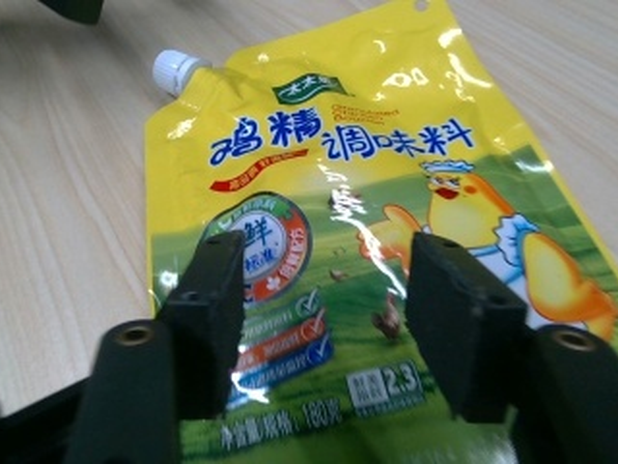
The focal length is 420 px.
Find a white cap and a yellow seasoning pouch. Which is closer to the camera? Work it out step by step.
White cap: pixel (176, 64), depth ≈ 19.3 cm
Yellow seasoning pouch: pixel (344, 144), depth ≈ 15.6 cm
Compare the depths: 15.6 < 19.3
Answer: yellow seasoning pouch
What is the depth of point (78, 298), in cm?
15.4
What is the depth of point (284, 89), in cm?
19.0
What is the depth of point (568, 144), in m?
0.18
